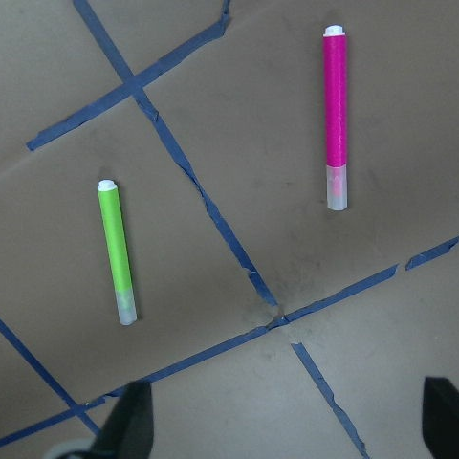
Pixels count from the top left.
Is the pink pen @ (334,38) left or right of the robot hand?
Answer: I'm going with right.
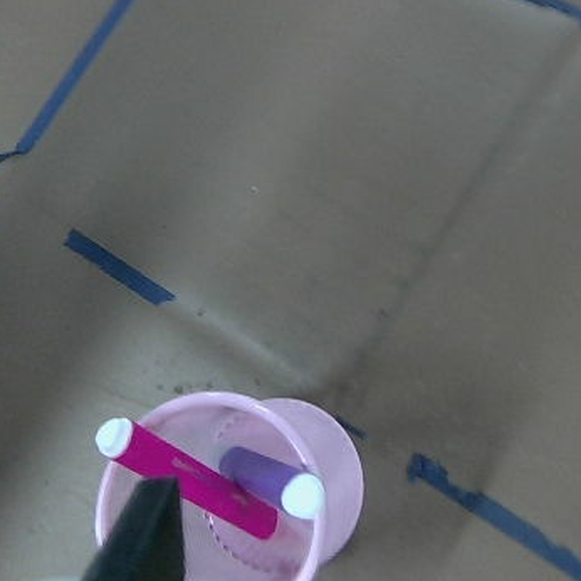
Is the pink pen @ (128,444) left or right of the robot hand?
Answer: I'm going with left.
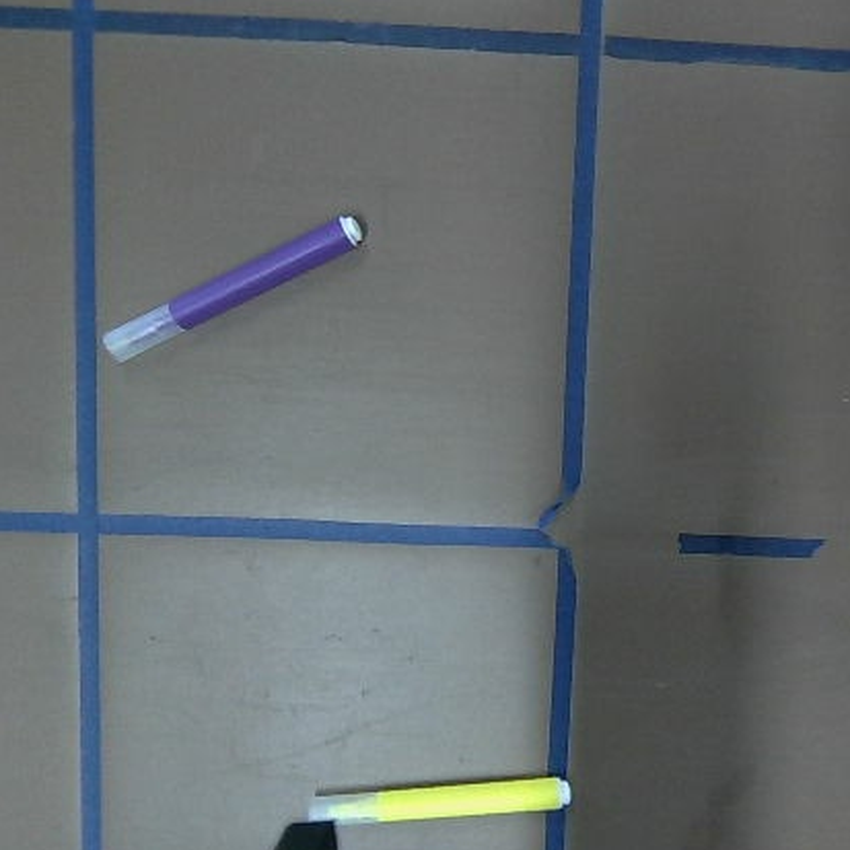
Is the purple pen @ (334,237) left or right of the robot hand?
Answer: I'm going with left.
